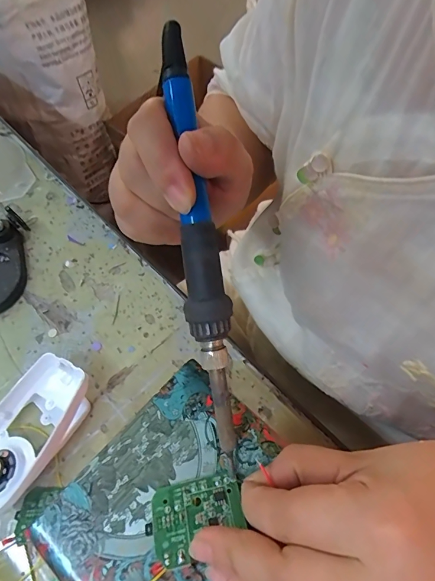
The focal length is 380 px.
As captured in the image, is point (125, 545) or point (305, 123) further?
point (305, 123)

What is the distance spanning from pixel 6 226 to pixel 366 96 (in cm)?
32.1

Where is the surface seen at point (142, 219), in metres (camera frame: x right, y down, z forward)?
(-0.036, -0.034, 0.182)

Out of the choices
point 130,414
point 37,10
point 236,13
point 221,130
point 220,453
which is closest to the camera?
point 221,130

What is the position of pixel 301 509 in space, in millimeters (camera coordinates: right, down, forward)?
(31, 82, 141)

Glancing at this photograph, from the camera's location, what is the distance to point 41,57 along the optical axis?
76.7 centimetres

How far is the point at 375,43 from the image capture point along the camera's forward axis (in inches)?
7.58

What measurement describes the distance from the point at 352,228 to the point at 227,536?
0.17 m

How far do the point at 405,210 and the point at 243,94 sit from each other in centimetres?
17.0

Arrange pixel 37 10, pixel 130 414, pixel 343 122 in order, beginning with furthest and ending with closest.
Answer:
1. pixel 37 10
2. pixel 130 414
3. pixel 343 122

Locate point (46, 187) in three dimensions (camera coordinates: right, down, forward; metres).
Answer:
(-0.182, -0.110, 0.402)

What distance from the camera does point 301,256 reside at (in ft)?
0.90

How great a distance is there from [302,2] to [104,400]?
0.30 meters

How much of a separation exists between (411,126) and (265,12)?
0.14 m

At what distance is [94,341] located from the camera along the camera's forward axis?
1.055ft

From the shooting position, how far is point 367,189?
0.21 m

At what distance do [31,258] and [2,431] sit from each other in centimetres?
16.0

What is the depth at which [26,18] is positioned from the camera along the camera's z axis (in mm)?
707

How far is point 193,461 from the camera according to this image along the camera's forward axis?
0.634 ft

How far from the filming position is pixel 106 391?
11.88 inches

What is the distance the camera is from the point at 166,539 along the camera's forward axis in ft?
0.56

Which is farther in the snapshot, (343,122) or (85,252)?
(85,252)

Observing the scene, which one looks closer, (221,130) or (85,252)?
(221,130)
